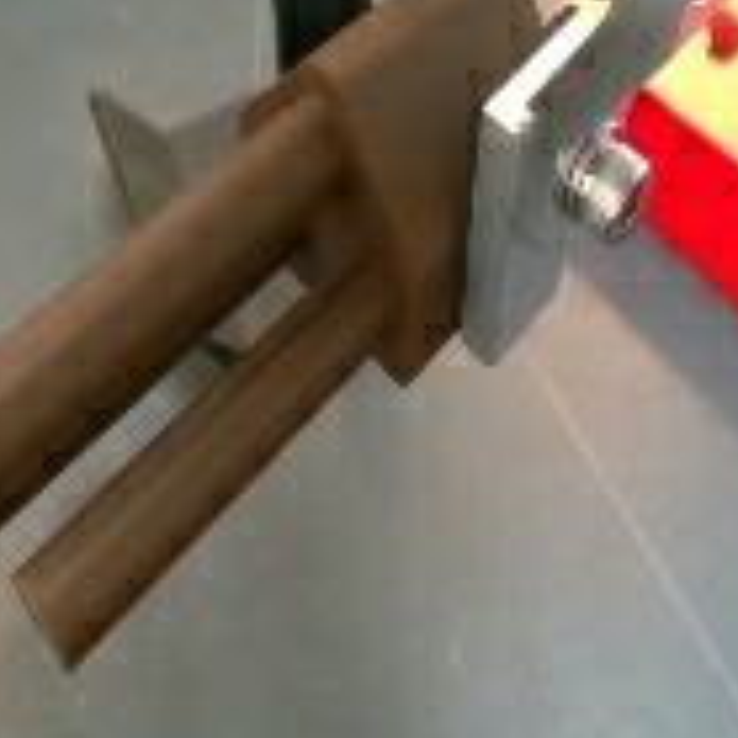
- Depth estimate for pixel (284, 459), please. No need to be exact.
- 13 inches
- I'd like to know the distance between pixel (369, 618) and pixel (161, 607). No need to be exact.
- 3 inches
- Does pixel (50, 241) lie farther from the camera than pixel (358, 464)?
- yes
- dist pixel (50, 241) to pixel (395, 676)? No need to be exact.
- 9 inches
- Which sits further from the lens, pixel (369, 618) or pixel (613, 284)?
- pixel (613, 284)
- I need to know: is pixel (161, 607) over 20 inches from the camera?
- no
- How far off is pixel (395, 676) from whoever took this picture? No need to be exact.
- 11 inches
